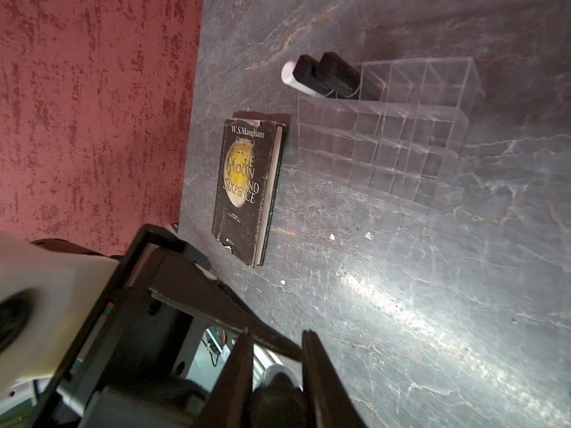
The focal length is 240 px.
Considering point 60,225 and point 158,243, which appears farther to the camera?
point 60,225

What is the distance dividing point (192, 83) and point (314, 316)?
1.964ft

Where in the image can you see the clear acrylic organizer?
[381,141]

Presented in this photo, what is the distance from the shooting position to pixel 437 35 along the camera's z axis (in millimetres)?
219

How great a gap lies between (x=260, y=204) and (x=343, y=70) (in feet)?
0.72

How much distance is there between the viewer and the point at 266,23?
37.4 cm

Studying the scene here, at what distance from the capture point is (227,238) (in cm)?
44.6

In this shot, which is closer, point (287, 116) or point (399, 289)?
point (399, 289)

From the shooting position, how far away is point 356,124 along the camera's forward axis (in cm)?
27.6

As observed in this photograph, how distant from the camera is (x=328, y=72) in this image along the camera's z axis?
0.18 metres

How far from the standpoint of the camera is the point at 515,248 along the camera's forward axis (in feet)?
0.63

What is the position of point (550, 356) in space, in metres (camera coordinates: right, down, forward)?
(0.189, 0.095, 0.182)

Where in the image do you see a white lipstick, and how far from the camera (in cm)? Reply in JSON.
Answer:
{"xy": [288, 75], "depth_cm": 21.7}

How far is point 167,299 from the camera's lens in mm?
116

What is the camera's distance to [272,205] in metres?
0.38

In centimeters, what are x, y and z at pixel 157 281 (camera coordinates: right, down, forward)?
(-6.5, 3.2, 11.9)

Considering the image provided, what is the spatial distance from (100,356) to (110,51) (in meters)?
0.60

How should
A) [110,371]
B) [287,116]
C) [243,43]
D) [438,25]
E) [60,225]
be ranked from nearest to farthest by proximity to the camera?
[110,371], [438,25], [287,116], [243,43], [60,225]

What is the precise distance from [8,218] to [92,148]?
199 mm
